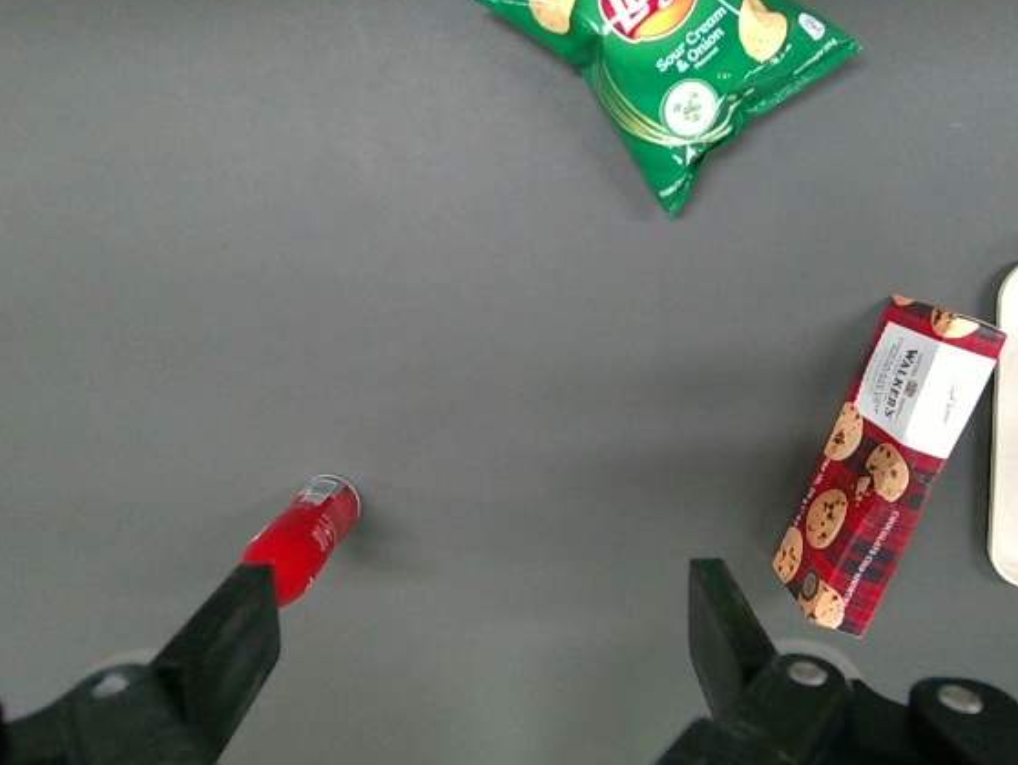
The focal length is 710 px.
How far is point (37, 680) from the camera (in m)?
0.653
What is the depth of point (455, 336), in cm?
56.9
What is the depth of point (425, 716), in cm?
63.5
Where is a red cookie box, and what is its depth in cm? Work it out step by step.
Position in the image: (922, 380)
Endpoints: (812, 621), (952, 312)
Apparent size = sqrt((952 - 812)**2 + (621 - 312)**2) = 339 px
Real size ~ 23.5 cm
Distance = focal length * real size / apparent size = 710 * 23.5 / 339 = 49.2 cm
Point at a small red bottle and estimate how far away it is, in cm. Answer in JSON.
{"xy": [307, 532], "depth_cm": 50.0}
